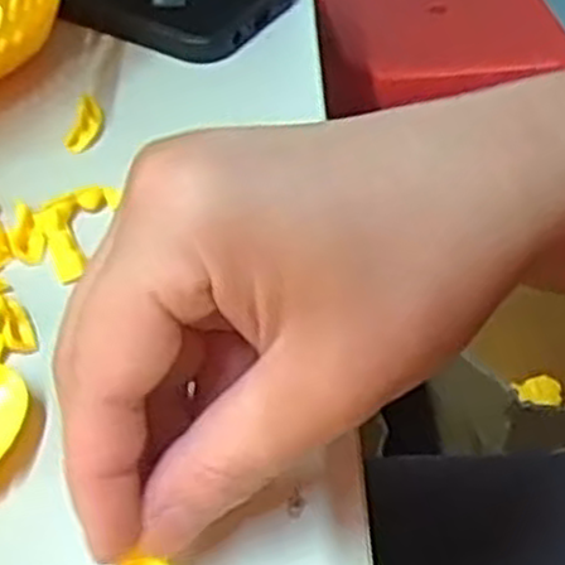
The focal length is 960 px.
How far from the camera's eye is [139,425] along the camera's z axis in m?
0.20

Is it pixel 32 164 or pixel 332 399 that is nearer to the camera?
pixel 332 399

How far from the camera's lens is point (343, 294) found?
0.628ft

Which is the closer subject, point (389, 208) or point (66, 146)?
point (389, 208)

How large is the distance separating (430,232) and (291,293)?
31mm

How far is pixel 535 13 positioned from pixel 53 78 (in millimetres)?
818

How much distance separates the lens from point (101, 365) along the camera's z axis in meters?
0.19

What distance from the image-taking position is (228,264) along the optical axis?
0.612ft

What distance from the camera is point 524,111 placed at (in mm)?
212

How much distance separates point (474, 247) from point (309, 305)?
37mm

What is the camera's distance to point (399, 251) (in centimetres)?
19.1

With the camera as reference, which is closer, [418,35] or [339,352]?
[339,352]

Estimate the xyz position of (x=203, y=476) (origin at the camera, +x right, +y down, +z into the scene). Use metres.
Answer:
(-0.017, 0.042, 0.207)

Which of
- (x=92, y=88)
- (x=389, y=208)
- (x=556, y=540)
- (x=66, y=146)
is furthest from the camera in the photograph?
(x=92, y=88)

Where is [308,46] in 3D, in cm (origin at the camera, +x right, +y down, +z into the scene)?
(1.2, -11.0, 44.8)

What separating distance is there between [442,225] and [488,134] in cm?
2.6

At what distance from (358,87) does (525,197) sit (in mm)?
805

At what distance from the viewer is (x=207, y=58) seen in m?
0.41

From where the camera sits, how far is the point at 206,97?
0.41 m

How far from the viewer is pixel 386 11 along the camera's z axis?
3.528 ft

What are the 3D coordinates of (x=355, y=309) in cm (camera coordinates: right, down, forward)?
(1.5, 0.5, 19.2)

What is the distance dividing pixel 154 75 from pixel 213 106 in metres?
0.03

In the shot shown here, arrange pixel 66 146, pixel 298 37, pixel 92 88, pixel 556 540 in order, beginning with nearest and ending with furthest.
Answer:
pixel 556 540
pixel 66 146
pixel 92 88
pixel 298 37
